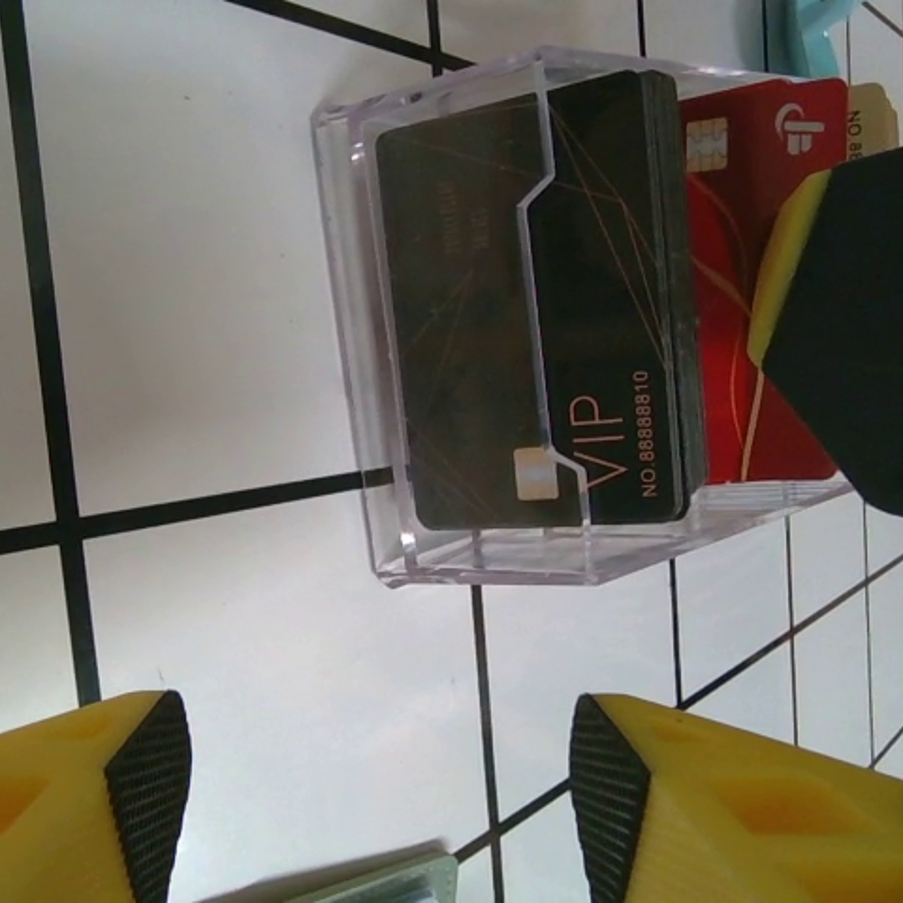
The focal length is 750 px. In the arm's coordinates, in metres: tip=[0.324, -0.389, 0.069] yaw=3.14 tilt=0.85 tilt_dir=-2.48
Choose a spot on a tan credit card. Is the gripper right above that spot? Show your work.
Tan credit card: at (871, 113)
Spot straight below the gripper: (163, 645)
Gap right in the image ≈ 0.132 m
Gap up in the image ≈ 0.114 m
Image right, in the arm's axes = (cos(yaw), sin(yaw)) = (cos(3.14), sin(3.14)) = (-1.000, 0.002)
Image up, in the arm's axes = (-sin(yaw), cos(yaw)) = (-0.002, -1.000)
Move = gap right × image right + gap up × image up = 0.132 × (-1.000, 0.002) + 0.114 × (-0.002, -1.000) = (-0.132, -0.114) m
Target = tip + move = (0.324, -0.389) + (-0.132, -0.114) = (0.192, -0.503) m
Distance to move = √((-0.132)² + (-0.114)²) = 0.174 m
Lined up (within 0.02 m)? 0.174 ≥ 0.02, so no
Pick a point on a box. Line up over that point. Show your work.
Box: at (508, 475)
Spot straight below the gripper: (163, 645)
Gap right in the image ≈ 0.061 m
Gap up in the image ≈ 0.032 m
Image right, in the arm's axes = (cos(yaw), sin(yaw)) = (cos(3.14), sin(3.14)) = (-1.000, 0.002)
Image up, in the arm's axes = (-sin(yaw), cos(yaw)) = (-0.002, -1.000)
Move = gap right × image right + gap up × image up = 0.061 × (-1.000, 0.002) + 0.032 × (-0.002, -1.000) = (-0.061, -0.032) m
Target = tip + move = (0.324, -0.389) + (-0.061, -0.032) = (0.263, -0.421) m
Distance to move = √((-0.061)² + (-0.032)²) = 0.069 m
Lined up before the move (within 0.02 m)? 0.069 ≥ 0.02, so no
